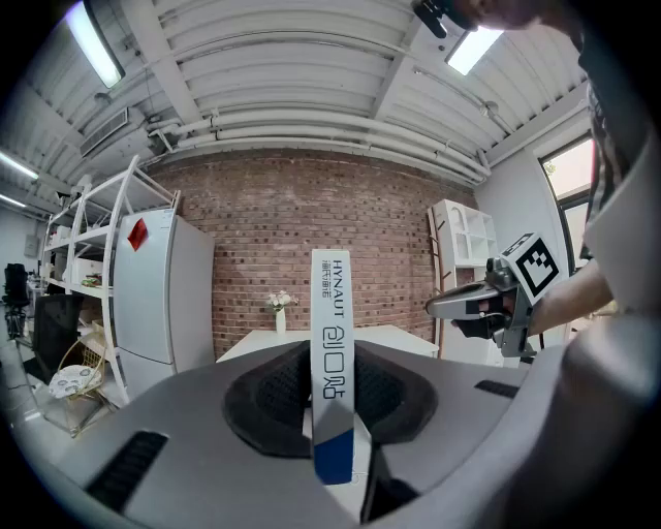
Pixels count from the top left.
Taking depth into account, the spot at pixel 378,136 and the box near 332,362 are 1.98 meters apart.
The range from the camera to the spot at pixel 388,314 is 1.40 meters.
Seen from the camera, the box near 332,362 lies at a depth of 0.09 meters.
